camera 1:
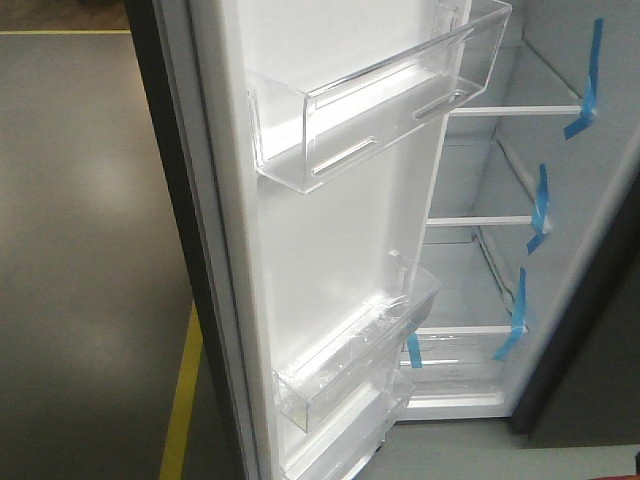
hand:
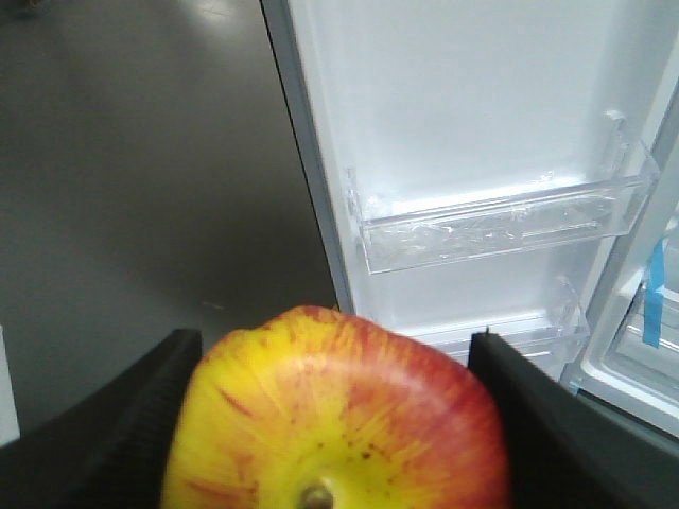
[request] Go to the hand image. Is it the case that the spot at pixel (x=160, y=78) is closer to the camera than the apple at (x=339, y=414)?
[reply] nope
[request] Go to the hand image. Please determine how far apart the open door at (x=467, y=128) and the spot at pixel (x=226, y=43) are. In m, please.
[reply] 2.101
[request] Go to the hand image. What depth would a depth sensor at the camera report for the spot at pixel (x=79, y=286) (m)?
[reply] 1.509
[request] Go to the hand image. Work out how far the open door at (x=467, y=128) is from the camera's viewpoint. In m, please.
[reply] 0.509
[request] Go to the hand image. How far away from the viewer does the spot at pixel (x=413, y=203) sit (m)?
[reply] 0.569
